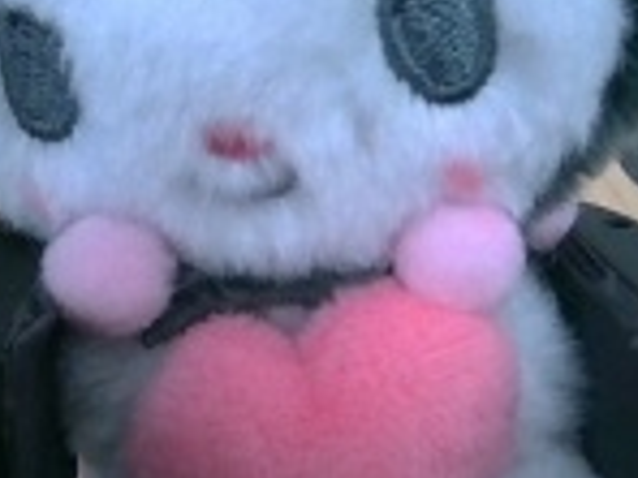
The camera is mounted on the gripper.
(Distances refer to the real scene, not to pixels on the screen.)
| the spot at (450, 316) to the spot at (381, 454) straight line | 0.013 meters |
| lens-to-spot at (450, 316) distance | 0.077 meters |
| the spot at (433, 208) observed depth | 0.076 meters |
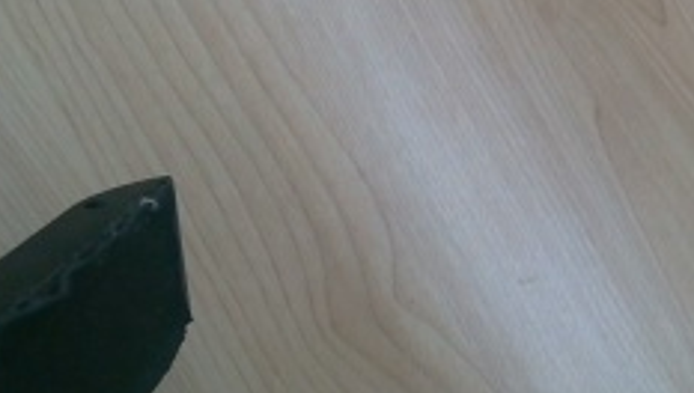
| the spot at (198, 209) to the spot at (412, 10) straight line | 0.113 meters |
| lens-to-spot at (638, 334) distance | 0.242 meters |
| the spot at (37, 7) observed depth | 0.252 meters |
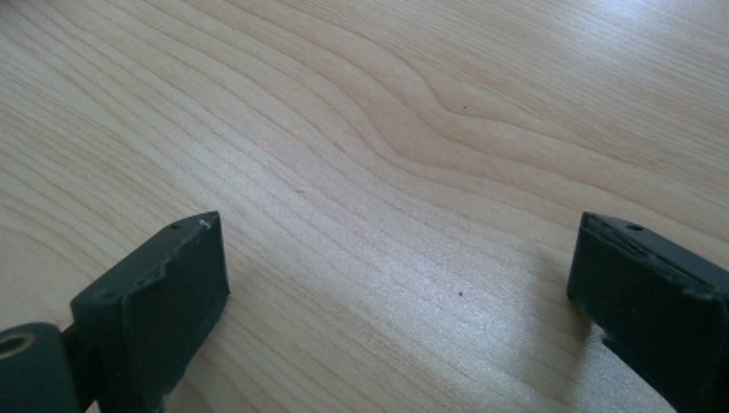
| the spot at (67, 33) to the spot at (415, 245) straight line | 0.158 meters |
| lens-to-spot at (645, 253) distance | 0.067 meters |
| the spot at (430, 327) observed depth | 0.095 meters |
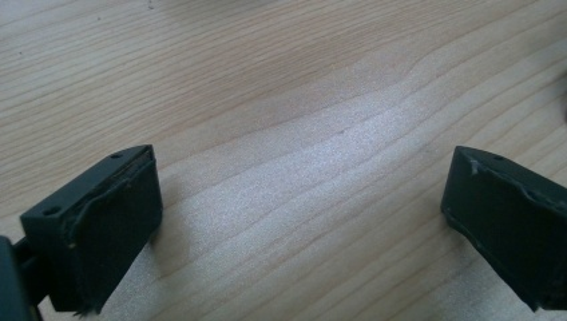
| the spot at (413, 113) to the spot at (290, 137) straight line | 0.065 meters |
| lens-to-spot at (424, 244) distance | 0.124 meters |
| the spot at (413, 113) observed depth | 0.148 meters |
